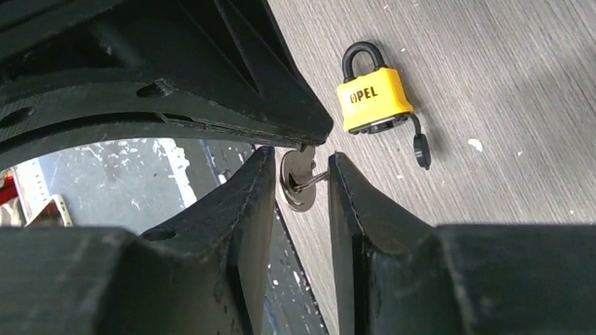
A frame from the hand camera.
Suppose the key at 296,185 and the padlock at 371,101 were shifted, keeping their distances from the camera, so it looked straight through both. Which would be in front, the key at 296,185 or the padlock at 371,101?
the key
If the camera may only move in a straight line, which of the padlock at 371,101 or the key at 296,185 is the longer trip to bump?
the padlock
